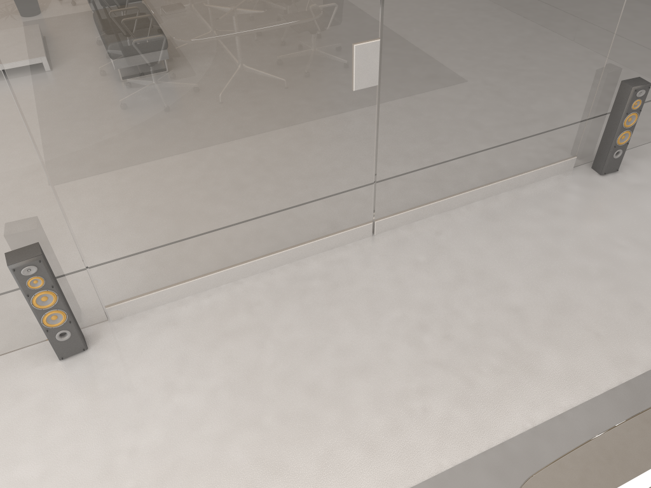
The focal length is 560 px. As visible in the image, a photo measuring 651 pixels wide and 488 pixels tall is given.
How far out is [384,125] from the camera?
3.23 metres

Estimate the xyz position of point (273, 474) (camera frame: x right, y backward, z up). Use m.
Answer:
(-0.23, -2.54, -1.04)

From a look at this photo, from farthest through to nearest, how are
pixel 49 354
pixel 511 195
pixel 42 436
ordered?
1. pixel 511 195
2. pixel 49 354
3. pixel 42 436

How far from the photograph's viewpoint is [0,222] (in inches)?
103

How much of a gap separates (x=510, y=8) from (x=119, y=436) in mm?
3021

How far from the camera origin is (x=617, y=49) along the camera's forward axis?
3692 mm

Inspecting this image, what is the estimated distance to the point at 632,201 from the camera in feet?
13.0

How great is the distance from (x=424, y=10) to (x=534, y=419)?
6.90 ft

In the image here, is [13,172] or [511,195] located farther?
[511,195]

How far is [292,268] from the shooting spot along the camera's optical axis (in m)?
3.53

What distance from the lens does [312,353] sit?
304 cm

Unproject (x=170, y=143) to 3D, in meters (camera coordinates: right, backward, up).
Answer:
(-0.75, -2.73, 0.48)

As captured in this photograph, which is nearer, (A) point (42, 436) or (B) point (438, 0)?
(A) point (42, 436)

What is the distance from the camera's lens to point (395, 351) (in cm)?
303

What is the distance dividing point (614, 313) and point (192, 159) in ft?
8.11

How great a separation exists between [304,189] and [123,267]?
3.56ft

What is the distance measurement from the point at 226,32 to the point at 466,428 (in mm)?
2143

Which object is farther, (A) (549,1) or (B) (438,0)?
(A) (549,1)

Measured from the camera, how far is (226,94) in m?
2.70

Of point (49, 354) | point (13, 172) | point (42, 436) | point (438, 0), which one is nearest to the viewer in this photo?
point (13, 172)

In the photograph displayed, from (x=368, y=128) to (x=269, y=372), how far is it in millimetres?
1449

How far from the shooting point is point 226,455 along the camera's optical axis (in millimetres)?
2613

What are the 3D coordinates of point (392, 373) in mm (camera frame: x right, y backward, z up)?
(348, -2926, -675)
